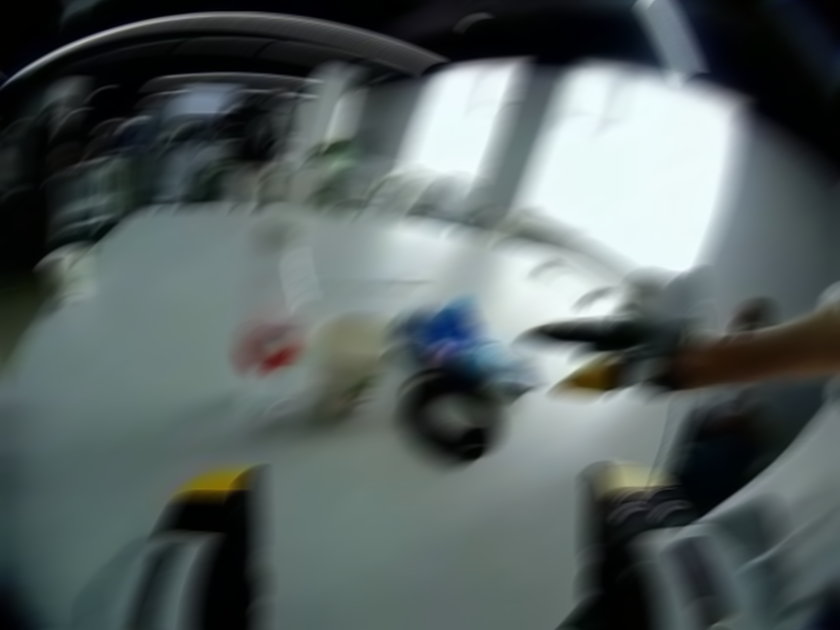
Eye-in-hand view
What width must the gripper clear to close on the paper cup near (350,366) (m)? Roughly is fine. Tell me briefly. It measures about 0.06 m.
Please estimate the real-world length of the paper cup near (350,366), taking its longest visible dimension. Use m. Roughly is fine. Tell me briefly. Estimated 0.09 m.
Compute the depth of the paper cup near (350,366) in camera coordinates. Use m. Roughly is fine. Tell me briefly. About 0.25 m.
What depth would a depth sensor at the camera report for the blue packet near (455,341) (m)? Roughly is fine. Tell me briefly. It's 0.43 m away.
